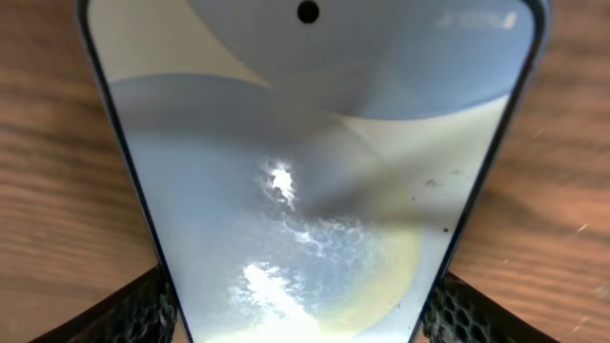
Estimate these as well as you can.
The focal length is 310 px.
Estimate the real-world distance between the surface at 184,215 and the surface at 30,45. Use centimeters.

about 4.6 cm

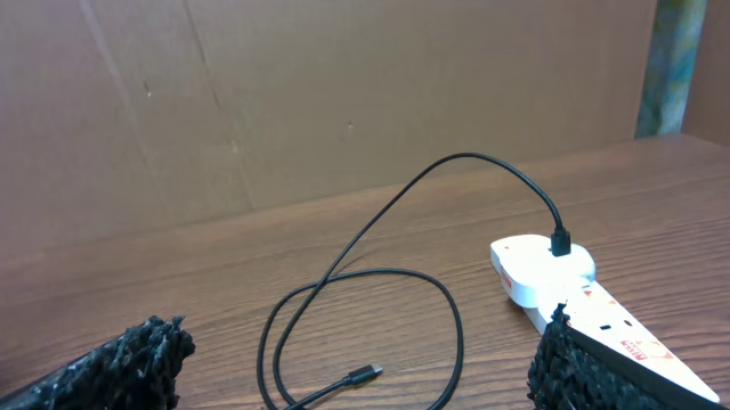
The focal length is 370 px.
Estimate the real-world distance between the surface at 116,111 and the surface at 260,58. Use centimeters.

about 24.2 cm

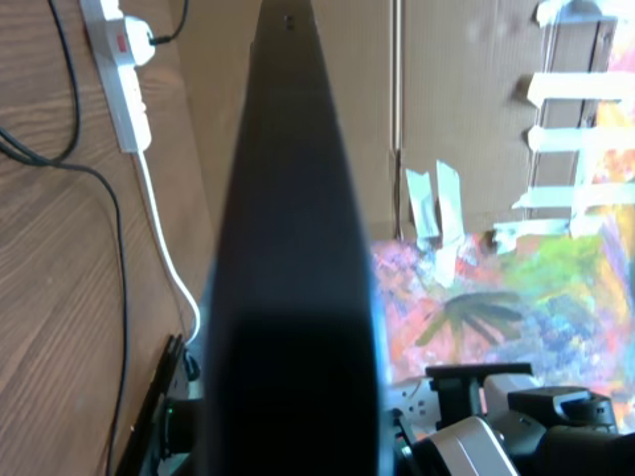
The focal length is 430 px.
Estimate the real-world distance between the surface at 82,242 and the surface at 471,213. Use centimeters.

about 87.5 cm

